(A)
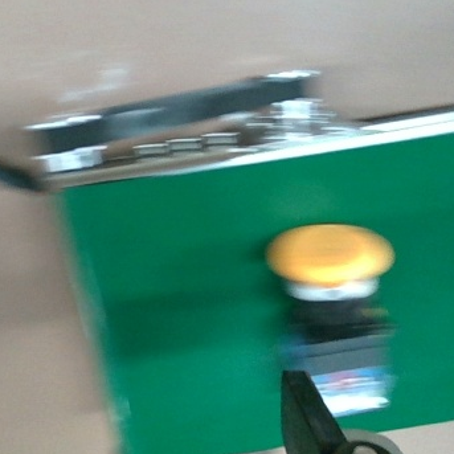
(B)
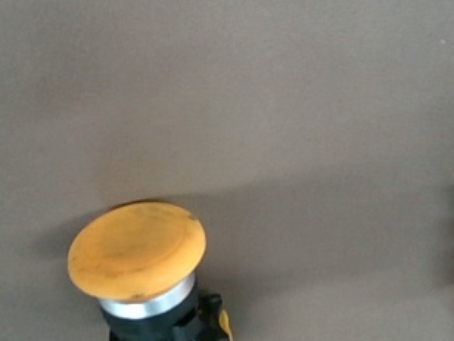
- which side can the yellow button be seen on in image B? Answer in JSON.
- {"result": "left"}
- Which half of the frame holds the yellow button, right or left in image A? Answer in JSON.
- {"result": "right"}
